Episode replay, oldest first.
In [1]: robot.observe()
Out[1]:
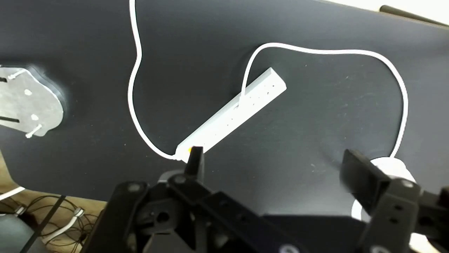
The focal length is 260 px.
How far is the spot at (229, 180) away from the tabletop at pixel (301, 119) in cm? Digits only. 28.2
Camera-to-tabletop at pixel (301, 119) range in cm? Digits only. 64.0
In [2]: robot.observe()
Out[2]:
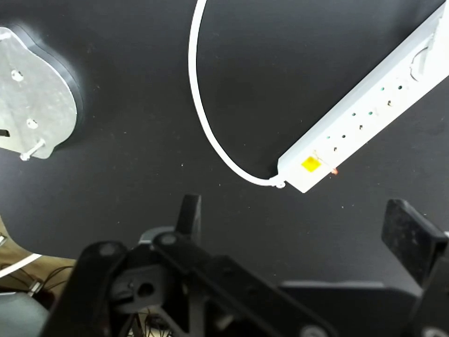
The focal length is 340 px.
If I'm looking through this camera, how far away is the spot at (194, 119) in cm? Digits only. 47.8
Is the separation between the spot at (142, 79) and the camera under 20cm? no
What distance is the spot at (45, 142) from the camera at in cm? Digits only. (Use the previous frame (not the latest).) 70.8
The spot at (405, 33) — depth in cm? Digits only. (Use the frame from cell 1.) 52.3
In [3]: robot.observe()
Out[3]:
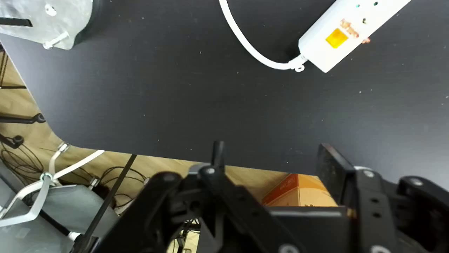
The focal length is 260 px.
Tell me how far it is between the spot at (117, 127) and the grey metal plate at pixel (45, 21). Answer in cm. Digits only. 22.2
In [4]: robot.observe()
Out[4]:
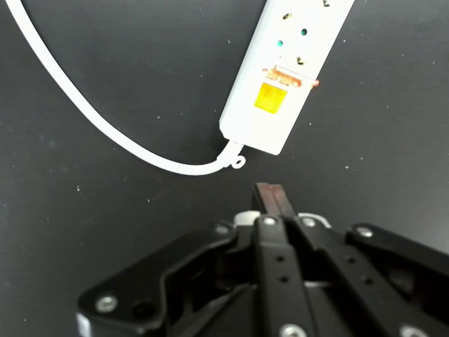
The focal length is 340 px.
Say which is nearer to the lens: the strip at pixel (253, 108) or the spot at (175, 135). strip at pixel (253, 108)
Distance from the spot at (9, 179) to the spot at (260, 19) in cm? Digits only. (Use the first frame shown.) 219.9
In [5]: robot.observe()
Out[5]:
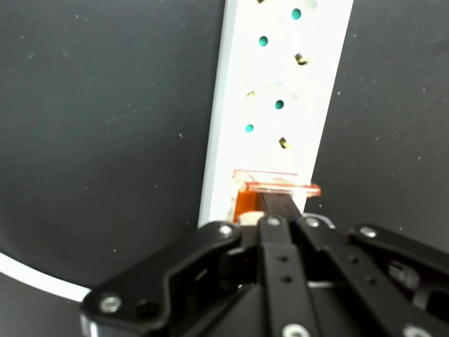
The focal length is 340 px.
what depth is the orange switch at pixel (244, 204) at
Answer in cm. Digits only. 16.5
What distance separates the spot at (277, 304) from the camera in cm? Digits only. 7.8
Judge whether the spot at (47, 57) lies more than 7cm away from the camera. yes
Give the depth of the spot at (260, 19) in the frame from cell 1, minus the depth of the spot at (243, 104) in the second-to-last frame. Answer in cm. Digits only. 25.2
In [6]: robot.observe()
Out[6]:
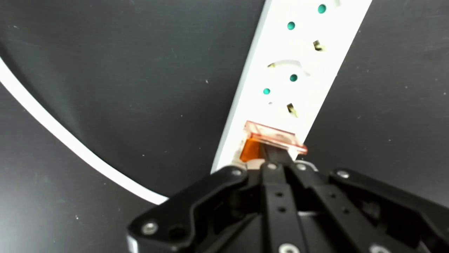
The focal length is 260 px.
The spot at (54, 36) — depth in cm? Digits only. 18.1
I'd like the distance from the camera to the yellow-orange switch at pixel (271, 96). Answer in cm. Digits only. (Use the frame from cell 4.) 26.0
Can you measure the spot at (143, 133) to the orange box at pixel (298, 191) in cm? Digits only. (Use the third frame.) 104.1
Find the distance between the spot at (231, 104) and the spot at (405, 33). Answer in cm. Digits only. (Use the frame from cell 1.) 38.6
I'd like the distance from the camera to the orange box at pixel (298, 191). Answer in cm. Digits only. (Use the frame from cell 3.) 135.4
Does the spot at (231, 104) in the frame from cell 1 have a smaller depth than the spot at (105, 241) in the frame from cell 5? no
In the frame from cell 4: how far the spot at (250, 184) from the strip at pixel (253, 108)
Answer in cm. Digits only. 9.2
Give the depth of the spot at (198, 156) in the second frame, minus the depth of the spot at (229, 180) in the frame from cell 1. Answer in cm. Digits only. -25.6
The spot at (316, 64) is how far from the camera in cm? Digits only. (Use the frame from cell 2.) 41.3
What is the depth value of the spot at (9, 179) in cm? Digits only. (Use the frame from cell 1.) 186.5
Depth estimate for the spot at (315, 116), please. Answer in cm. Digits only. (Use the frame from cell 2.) 45.0
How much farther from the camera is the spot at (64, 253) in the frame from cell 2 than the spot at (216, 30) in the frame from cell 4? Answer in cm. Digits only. 40.7
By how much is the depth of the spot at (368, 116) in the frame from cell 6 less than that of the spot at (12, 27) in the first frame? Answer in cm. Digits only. 33.9
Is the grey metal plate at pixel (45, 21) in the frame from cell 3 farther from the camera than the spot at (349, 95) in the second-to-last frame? yes
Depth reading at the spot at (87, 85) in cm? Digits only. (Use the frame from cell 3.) 47.3
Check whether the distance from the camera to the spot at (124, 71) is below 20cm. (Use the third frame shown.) no
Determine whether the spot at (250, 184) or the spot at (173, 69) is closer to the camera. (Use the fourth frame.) spot at (173, 69)
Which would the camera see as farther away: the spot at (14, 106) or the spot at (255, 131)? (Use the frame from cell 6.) spot at (14, 106)
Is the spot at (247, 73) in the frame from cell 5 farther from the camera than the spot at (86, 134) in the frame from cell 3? no
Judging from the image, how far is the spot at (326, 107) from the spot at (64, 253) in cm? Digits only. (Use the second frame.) 56.2
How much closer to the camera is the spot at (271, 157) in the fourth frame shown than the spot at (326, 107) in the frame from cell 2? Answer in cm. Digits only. 11.8
